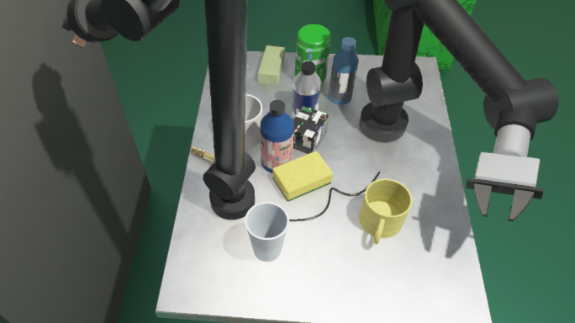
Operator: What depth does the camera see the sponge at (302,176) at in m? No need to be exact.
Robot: ~0.98m
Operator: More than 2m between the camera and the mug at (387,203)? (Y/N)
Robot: N
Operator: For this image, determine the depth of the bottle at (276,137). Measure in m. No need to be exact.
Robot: ~0.93m
